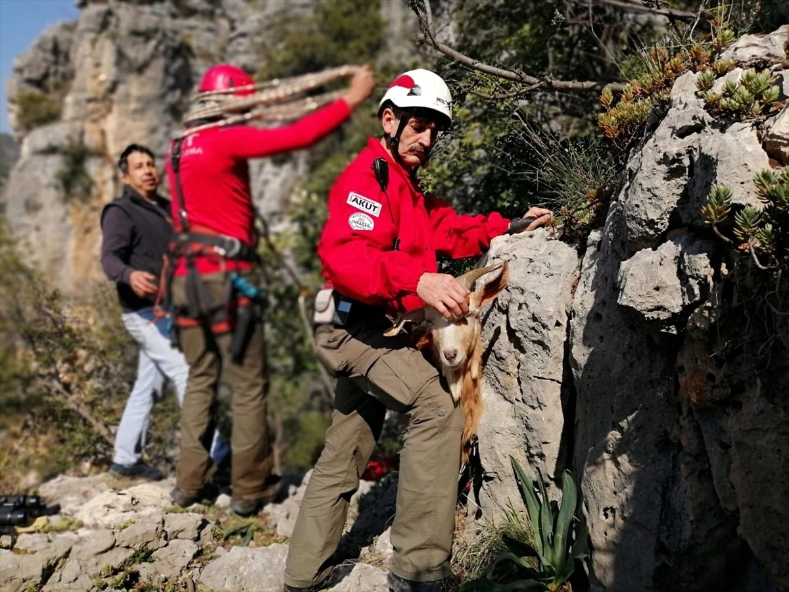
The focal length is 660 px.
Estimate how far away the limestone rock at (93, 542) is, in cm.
413.7
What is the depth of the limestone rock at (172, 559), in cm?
425.8
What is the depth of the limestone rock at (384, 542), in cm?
402.3
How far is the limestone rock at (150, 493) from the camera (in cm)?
500.8
